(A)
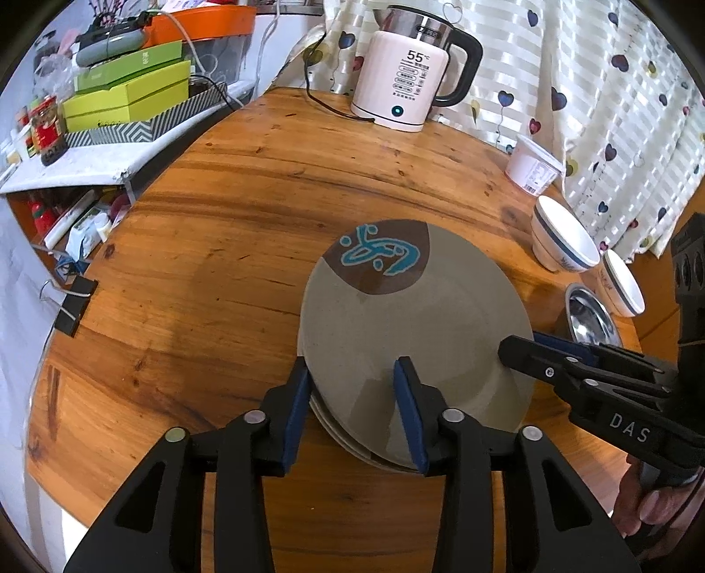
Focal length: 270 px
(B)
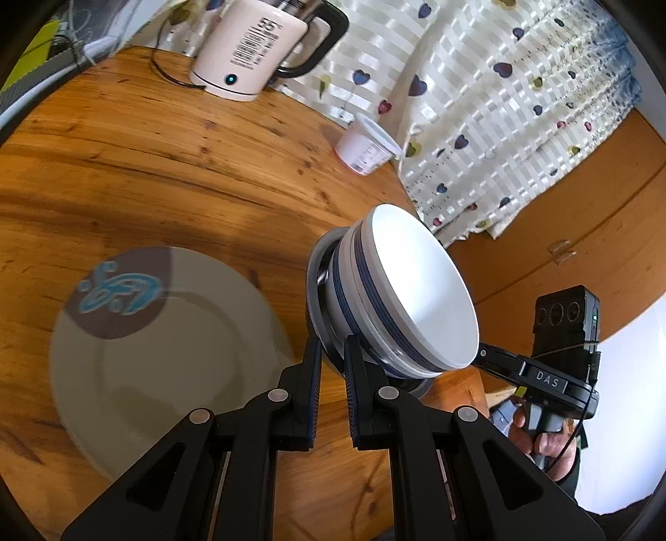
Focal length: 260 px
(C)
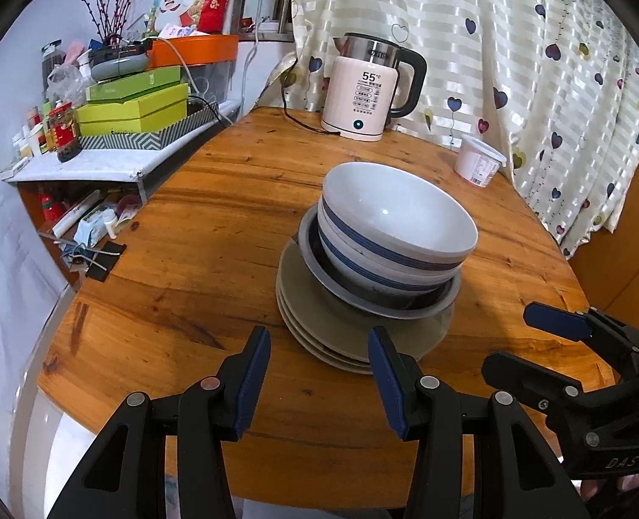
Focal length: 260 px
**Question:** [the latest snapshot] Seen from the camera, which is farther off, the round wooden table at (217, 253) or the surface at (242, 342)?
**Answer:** the round wooden table at (217, 253)

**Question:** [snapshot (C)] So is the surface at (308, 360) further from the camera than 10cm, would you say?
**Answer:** yes

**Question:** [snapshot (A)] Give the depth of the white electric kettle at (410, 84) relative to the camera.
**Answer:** 33.6cm

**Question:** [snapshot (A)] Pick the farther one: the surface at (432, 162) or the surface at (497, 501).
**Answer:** the surface at (432, 162)

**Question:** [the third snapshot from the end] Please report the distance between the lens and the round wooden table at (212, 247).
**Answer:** 18.6cm

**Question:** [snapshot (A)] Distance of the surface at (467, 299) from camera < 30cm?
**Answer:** yes

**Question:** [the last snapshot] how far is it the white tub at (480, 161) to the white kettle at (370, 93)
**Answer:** 26.6cm

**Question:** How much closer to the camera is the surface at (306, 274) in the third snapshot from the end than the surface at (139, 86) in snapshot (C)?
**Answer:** 12.9cm

